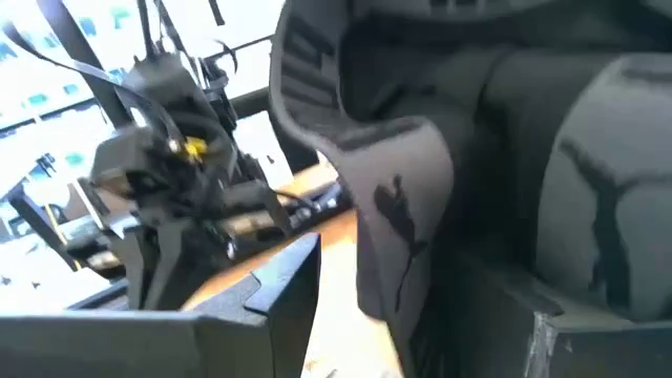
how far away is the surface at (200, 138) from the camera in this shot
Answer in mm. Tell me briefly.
Looks like 314 mm.

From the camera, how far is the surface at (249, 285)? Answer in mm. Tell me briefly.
Somewhere near 70 mm.

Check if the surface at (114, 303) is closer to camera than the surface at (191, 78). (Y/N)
N

